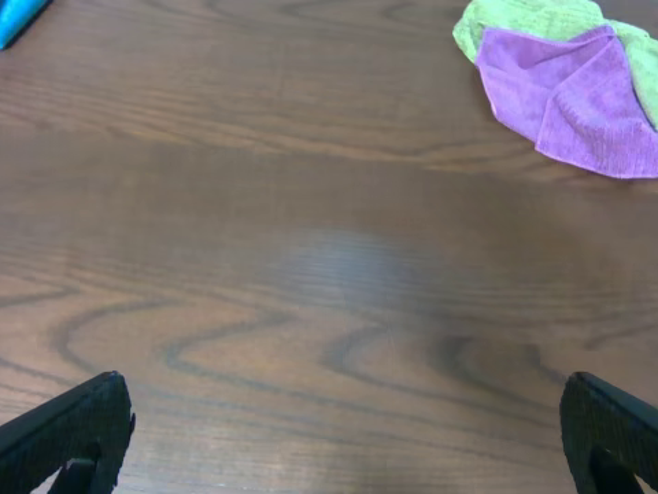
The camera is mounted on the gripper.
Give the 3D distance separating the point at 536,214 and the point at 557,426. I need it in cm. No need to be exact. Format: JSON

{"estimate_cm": 20}

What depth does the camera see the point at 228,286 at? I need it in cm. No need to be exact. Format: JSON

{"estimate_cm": 41}

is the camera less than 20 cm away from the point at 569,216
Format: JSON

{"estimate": false}

